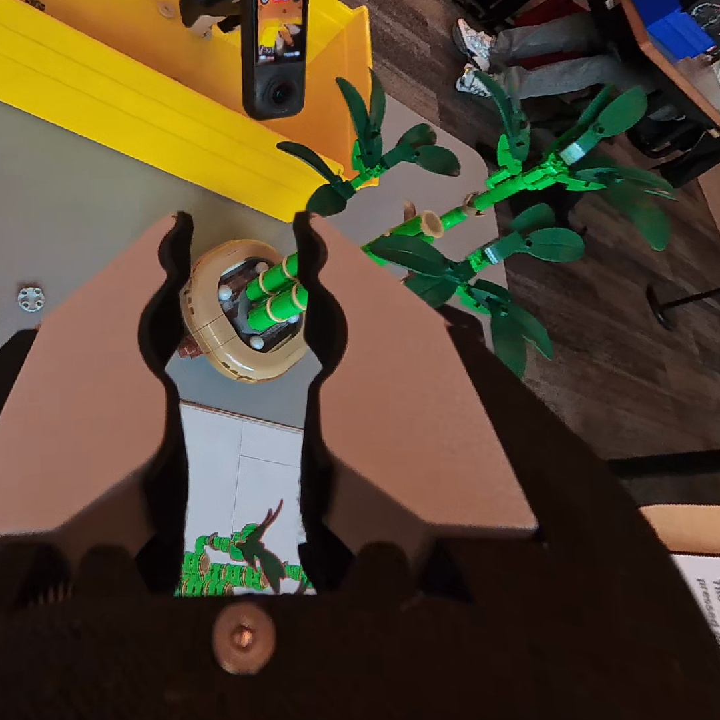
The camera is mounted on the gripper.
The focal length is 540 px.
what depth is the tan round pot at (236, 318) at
About 34.5 cm.
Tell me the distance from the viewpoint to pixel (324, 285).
About 10.4 cm from the camera.
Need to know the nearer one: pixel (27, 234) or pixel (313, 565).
Pixel (27, 234) is nearer.
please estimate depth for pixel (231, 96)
About 45.5 cm from the camera.
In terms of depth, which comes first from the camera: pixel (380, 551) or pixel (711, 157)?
That would be pixel (380, 551).
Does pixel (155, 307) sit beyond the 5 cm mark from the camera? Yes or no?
Yes
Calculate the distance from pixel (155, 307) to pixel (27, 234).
Approximately 28.3 cm.
